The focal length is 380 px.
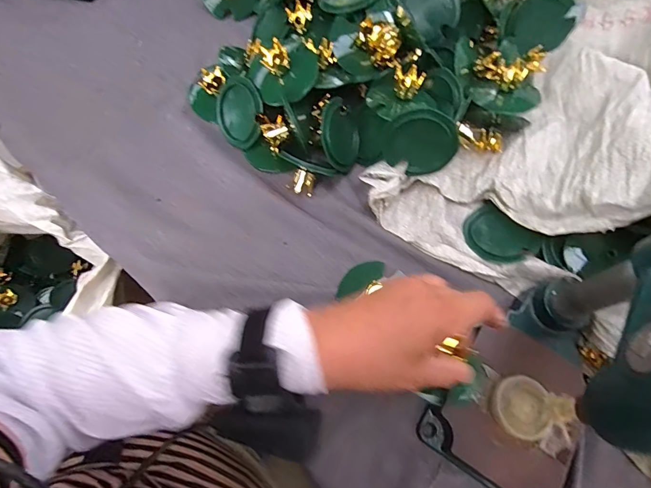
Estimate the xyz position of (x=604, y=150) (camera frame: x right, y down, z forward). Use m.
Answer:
(0.279, -0.094, 0.379)

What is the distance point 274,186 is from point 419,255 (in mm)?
173

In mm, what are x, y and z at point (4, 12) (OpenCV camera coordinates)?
(-431, -312, 513)

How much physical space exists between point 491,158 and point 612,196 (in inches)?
5.03

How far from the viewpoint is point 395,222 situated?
420mm

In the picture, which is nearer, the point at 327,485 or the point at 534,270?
the point at 327,485

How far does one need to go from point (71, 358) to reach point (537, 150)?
0.464 metres

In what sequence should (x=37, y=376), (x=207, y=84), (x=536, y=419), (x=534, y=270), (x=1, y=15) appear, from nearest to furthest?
(x=37, y=376) → (x=536, y=419) → (x=534, y=270) → (x=207, y=84) → (x=1, y=15)

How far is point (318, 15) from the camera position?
1.501 ft

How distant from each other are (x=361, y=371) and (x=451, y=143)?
251mm

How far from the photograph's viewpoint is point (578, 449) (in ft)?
1.121

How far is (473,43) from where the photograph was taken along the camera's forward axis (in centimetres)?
49.8

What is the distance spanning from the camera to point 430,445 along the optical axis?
1.108 feet

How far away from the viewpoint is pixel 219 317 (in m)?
0.258

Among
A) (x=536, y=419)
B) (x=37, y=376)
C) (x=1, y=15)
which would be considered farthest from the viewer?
(x=1, y=15)

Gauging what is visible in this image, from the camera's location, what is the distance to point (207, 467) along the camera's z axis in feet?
1.136

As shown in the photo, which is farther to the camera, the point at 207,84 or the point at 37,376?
the point at 207,84

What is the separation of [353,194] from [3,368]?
0.325 meters

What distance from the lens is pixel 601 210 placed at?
14.52 inches

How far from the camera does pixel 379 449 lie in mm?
337

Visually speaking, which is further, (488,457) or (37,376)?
(488,457)

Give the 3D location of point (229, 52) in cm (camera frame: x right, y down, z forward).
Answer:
(-12.4, -24.9, 49.3)
